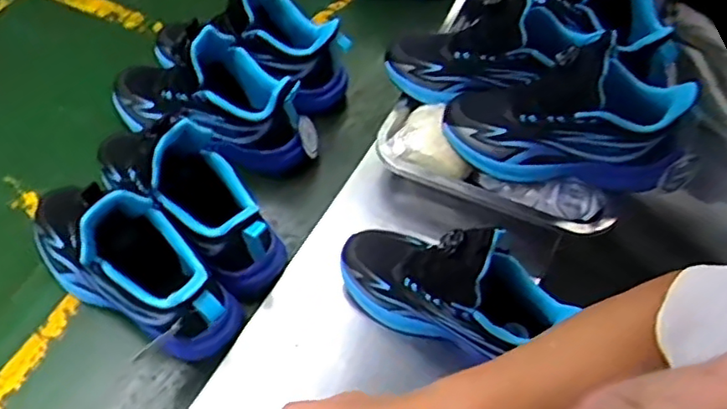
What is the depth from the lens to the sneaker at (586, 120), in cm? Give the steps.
Opposite edges: (445, 136), (691, 157)
Actual span across the view ≈ 24.7 cm
Apparent span = √((691 - 445)² + (157 - 136)²) = 247 px
Focal length ≈ 640 px
Depth = focal length × actual span / apparent span = 640 × 24.7 / 247 = 64.0 cm
